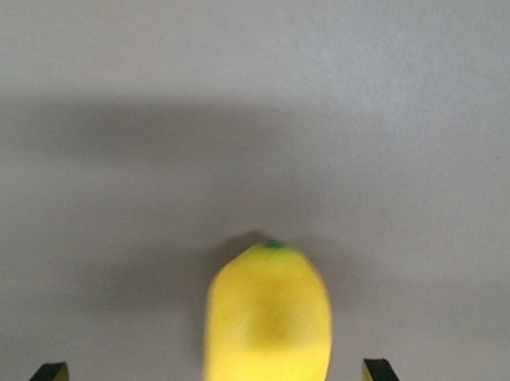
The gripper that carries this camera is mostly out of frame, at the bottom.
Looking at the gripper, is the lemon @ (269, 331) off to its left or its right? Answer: right
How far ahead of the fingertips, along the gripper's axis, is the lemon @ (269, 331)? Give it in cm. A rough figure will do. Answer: 4 cm
